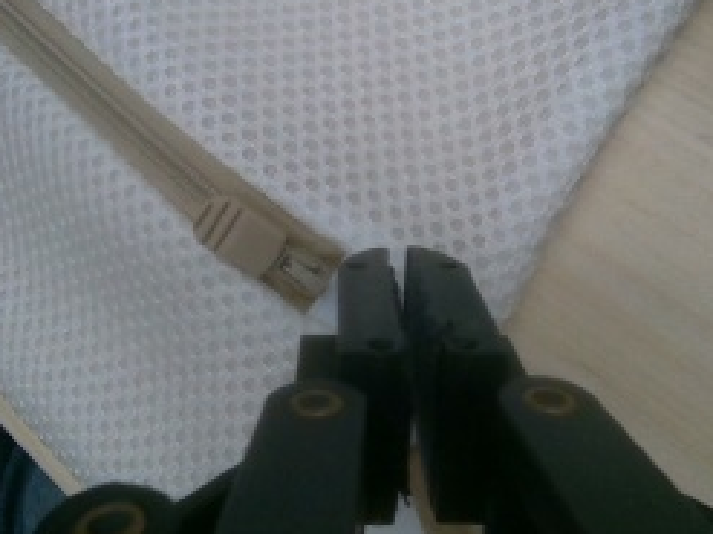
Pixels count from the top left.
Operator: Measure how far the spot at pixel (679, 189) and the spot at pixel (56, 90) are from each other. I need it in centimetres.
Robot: About 13.9 cm
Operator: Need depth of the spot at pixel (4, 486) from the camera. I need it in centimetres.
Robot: About 24.2 cm
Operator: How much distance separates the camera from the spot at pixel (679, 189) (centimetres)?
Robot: About 11.9 cm
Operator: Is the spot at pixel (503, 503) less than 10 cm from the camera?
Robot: Yes
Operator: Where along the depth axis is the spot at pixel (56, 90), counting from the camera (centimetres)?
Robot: About 14.8 cm
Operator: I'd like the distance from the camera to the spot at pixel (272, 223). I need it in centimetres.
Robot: About 12.5 cm
